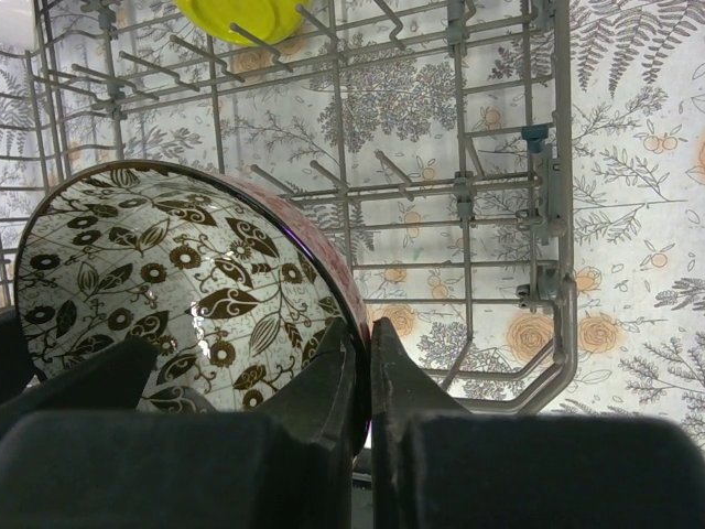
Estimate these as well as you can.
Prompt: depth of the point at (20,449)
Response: Seen from the camera, the point at (20,449) lies at a depth of 3.4 cm.

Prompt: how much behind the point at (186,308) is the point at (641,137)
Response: The depth offset of the point at (641,137) relative to the point at (186,308) is 12.1 cm.

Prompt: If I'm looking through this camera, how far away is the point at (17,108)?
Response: From where the picture was taken, the point at (17,108) is about 53.4 cm away.

